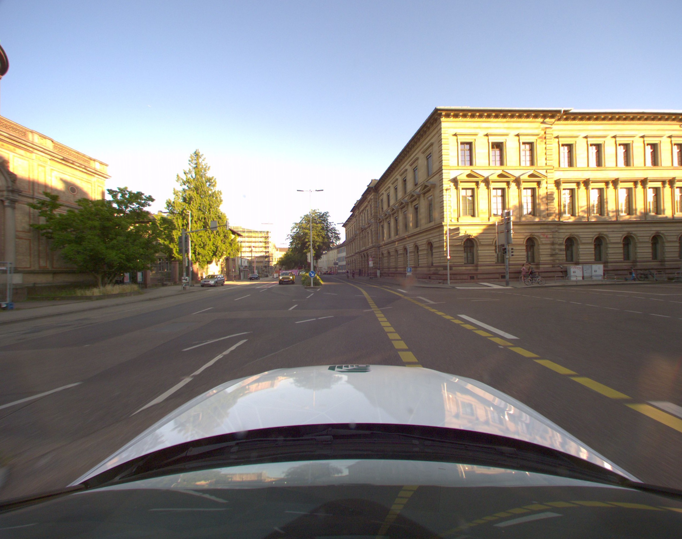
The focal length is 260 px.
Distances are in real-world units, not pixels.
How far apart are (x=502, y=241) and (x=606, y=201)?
1374cm

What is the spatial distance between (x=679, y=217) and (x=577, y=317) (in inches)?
1300

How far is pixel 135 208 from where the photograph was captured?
19323 millimetres

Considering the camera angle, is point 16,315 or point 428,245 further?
point 428,245

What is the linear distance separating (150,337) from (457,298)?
1292 cm

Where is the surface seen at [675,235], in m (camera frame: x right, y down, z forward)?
(33.45, -3.20, 25.90)

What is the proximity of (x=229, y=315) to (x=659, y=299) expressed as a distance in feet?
59.7

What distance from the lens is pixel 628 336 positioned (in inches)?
225

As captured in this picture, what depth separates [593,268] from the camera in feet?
81.3

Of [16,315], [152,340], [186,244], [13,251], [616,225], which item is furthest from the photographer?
[616,225]

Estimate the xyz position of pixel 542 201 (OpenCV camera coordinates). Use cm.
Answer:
(1928, -638, 2498)

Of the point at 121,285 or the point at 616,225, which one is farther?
the point at 616,225

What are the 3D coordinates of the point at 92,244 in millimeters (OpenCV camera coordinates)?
(-15341, -1410, 15454)

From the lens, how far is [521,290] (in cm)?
1774

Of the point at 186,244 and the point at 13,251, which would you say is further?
the point at 186,244

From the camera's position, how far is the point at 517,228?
24677 millimetres

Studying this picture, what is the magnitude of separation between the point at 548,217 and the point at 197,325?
30497mm

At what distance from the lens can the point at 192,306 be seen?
498 inches

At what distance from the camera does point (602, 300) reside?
37.1 ft

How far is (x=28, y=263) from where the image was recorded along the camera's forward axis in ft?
52.2

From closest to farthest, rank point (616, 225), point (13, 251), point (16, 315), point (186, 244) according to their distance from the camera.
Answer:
point (16, 315), point (13, 251), point (186, 244), point (616, 225)

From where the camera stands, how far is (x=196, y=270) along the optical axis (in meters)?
37.7

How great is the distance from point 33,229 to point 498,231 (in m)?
34.0
